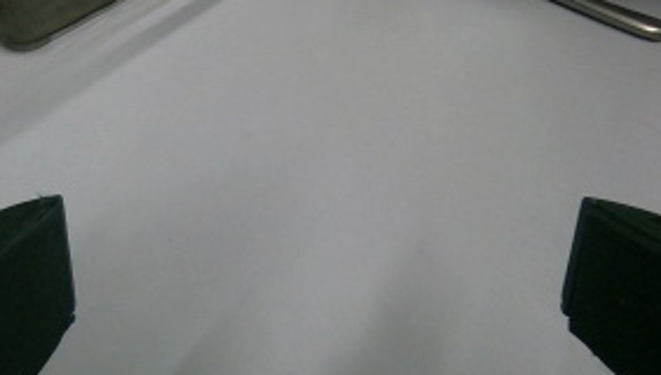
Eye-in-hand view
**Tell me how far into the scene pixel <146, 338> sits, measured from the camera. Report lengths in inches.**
About 5.1 in

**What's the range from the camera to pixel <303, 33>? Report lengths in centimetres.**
About 23.1 cm

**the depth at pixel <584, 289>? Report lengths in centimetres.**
About 8.3 cm

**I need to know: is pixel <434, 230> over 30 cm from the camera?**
Nope

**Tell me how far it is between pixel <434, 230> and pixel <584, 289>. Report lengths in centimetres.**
About 9.1 cm

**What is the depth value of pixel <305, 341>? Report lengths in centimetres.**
About 13.9 cm

